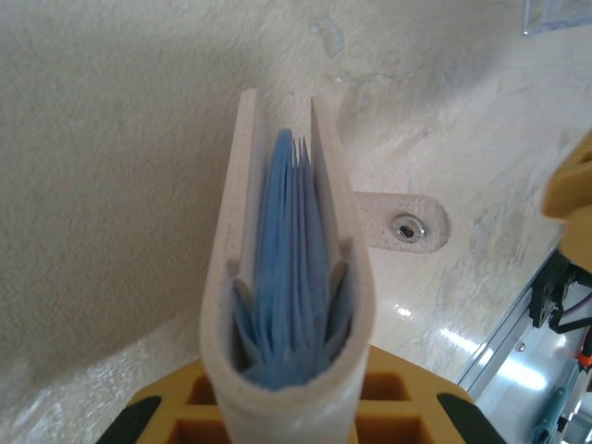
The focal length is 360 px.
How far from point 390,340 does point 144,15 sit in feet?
0.589

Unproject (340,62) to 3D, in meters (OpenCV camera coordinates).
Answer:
(0.016, -0.051, 0.117)

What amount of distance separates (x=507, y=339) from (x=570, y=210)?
11.18 inches

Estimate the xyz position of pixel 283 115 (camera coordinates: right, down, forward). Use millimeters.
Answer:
(-3, -31, 108)

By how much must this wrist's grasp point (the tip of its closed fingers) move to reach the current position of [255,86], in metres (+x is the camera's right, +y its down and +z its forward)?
(-0.011, -0.071, 0.006)

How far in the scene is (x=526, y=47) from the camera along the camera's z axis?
20.2cm

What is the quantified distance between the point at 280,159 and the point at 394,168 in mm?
84

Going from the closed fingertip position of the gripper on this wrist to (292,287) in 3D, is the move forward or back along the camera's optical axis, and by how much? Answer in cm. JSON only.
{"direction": "back", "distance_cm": 3.5}

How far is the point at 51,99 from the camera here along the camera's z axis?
0.071m

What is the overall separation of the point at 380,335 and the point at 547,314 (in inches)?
12.60

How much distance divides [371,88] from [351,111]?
0.042 ft

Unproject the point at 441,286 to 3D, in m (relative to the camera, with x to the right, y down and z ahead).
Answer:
(0.089, 0.040, 0.214)

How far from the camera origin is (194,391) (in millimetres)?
66

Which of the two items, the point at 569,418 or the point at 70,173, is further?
the point at 569,418

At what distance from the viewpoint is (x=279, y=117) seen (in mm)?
107

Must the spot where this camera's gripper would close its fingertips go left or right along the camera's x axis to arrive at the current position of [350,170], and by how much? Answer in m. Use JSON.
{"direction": "right", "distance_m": 0.021}

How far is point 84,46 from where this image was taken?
7.2 centimetres

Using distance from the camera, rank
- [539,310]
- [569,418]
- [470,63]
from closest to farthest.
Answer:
[470,63] → [539,310] → [569,418]

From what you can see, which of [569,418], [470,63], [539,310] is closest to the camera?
[470,63]

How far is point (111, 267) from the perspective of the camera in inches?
3.45

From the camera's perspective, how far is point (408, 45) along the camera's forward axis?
5.36 inches

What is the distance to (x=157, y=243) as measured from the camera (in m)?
0.094

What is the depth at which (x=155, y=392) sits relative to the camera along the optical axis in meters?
0.065

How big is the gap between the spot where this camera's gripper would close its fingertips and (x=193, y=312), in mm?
33

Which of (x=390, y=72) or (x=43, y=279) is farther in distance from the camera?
(x=390, y=72)

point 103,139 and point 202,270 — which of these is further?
point 202,270

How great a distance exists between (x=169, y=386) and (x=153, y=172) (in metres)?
0.049
